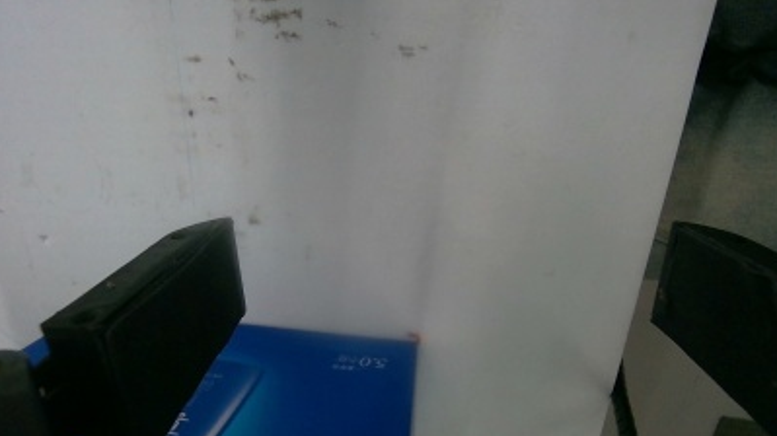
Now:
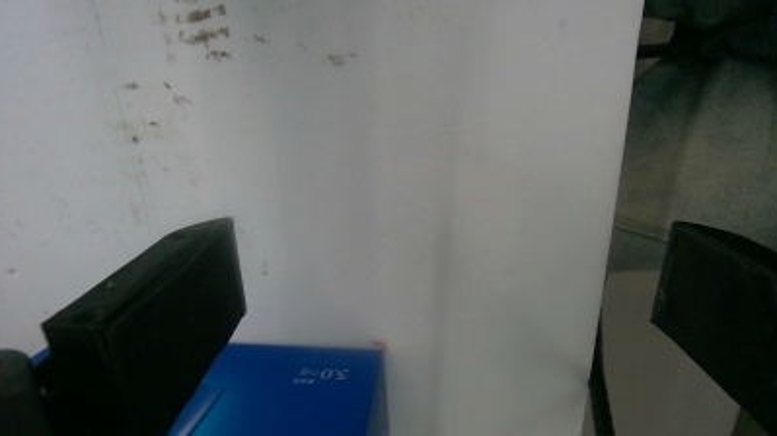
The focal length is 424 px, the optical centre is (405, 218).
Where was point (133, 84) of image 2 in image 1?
[196, 58]
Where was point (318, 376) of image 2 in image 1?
[357, 363]
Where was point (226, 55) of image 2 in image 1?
[296, 36]
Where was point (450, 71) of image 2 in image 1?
[518, 71]
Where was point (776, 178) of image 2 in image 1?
out of view
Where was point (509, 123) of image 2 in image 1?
[568, 126]
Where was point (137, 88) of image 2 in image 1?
[200, 62]
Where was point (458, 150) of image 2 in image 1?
[516, 149]
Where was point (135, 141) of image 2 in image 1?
[191, 115]
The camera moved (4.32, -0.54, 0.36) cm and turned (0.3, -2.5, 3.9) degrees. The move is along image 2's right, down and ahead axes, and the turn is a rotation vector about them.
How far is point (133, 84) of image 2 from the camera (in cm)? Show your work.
In image 1: (196, 58)
Lens distortion: small
With the camera's turn undone = (196, 58) rotated by (-0.3, 2.5, -3.9) degrees = (209, 77)
Shift in x = 209 - 133 = 76 px
Pixels from centre = 209 - 405 = -196 px
Depth = (focal length * move right - pixels from centre * move ahead) / shift = (424 * 4.32 - (-196) * 0.36) / 76 = (1831.68 - (-70.56)) / 76 = 1902.24 / 76 = 25.0 cm
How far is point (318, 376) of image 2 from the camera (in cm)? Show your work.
In image 1: (357, 363)
Lens distortion: small
With the camera's turn undone = (357, 363) rotated by (-0.3, 2.5, -3.9) degrees = (386, 367)
Shift in x = 386 - 318 = 68 px
Pixels from centre = 386 - 405 = -19 px
Depth = (focal length * move right - pixels from centre * move ahead) / shift = (424 * 4.32 - (-19) * 0.36) / 68 = (1831.68 - (-6.84)) / 68 = 1838.52 / 68 = 27.0 cm
